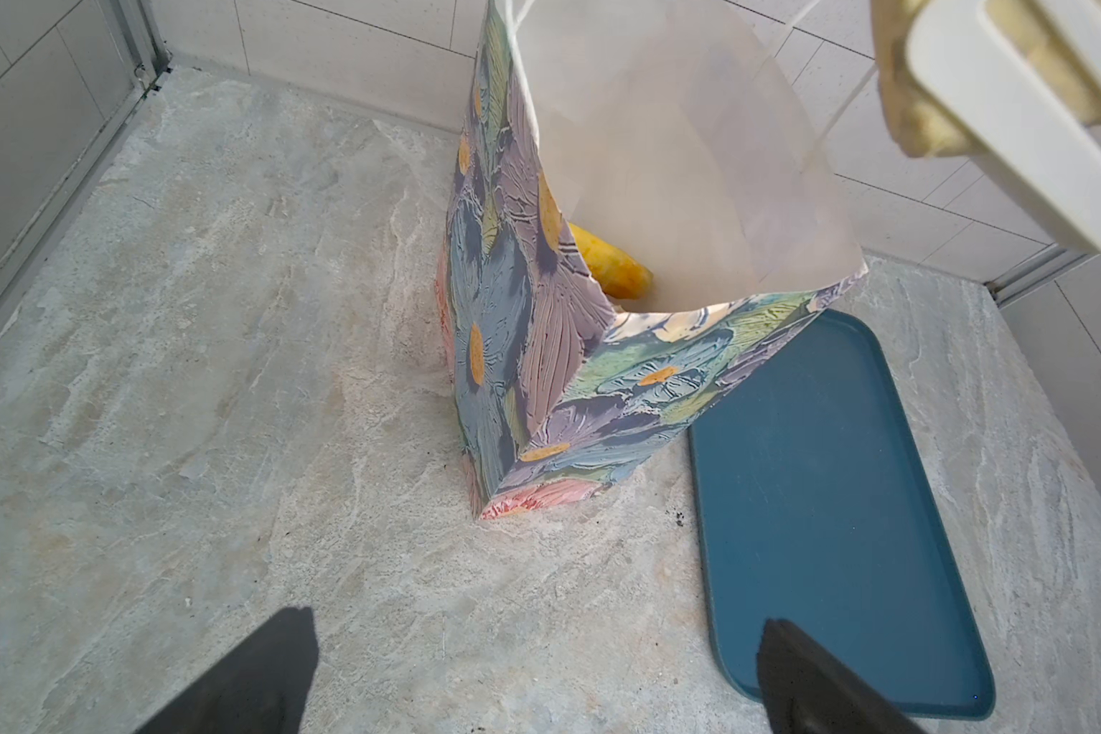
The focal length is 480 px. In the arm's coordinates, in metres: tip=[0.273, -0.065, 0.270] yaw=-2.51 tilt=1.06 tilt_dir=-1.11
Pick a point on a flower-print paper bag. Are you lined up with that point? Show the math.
Flower-print paper bag: at (645, 366)
Spot straight below the gripper: (414, 672)
Gap right in the image ≈ 0.052 m
Gap up in the image ≈ 0.083 m
Image right, in the arm's axes = (cos(yaw), sin(yaw)) = (cos(-2.51), sin(-2.51)) = (-0.807, -0.590)
Image up, in the arm's axes = (-sin(yaw), cos(yaw)) = (0.590, -0.807)
Move = gap right × image right + gap up × image up = 0.052 × (-0.807, -0.590) + 0.083 × (0.590, -0.807) = (0.007, -0.098) m
Target = tip + move = (0.273, -0.065) + (0.007, -0.098) = (0.280, -0.163) m
Length of the move = √(0.007² + (-0.098)²) = 0.098 m
Lined up (within 0.02 m)? 0.098 ≥ 0.02, so no
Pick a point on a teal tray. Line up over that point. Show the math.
Teal tray: at (822, 533)
Spot straight below the gripper: (414, 672)
Gap right in the image ≈ 0.352 m
Gap up in the image ≈ 0.099 m
Image right, in the arm's axes = (cos(yaw), sin(yaw)) = (cos(-2.51), sin(-2.51)) = (-0.807, -0.590)
Image up, in the arm's axes = (-sin(yaw), cos(yaw)) = (0.590, -0.807)
Move = gap right × image right + gap up × image up = 0.352 × (-0.807, -0.590) + 0.099 × (0.590, -0.807) = (-0.226, -0.288) m
Target = tip + move = (0.273, -0.065) + (-0.226, -0.288) = (0.047, -0.353) m
Length of the move = √((-0.226)² + (-0.288)²) = 0.366 m
Lined up before the move (within 0.02 m)? 0.366 ≥ 0.02, so no
